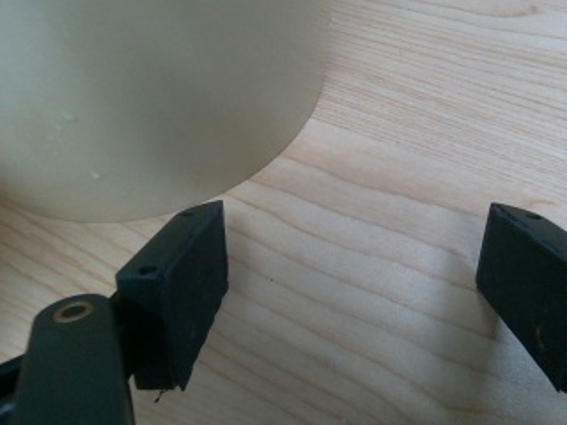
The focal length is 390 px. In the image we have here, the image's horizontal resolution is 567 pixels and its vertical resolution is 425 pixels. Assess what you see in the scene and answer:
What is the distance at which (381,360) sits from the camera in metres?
0.09

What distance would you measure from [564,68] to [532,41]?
1.7cm

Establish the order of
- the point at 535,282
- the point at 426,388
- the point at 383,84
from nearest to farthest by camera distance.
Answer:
1. the point at 535,282
2. the point at 426,388
3. the point at 383,84

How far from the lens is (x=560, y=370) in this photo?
63mm

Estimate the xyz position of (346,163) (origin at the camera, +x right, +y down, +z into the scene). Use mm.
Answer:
(21, -16, 123)

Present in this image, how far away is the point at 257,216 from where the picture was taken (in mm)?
117

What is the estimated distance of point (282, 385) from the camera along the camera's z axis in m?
0.09

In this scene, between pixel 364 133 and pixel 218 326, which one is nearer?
pixel 218 326

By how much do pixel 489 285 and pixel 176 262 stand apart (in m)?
0.07

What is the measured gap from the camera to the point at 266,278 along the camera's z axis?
0.352 feet

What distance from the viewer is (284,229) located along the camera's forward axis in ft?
0.38

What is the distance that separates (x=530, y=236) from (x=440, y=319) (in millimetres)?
36

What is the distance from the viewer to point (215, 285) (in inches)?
3.49

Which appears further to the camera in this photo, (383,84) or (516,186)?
(383,84)

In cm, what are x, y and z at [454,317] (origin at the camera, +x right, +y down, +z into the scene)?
(4.5, 2.8, 9.7)

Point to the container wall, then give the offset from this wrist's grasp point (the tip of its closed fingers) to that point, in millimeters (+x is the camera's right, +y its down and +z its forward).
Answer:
(117,98), offset (-52, -30, -29)

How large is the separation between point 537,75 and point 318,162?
91 millimetres

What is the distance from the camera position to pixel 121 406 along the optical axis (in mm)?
46
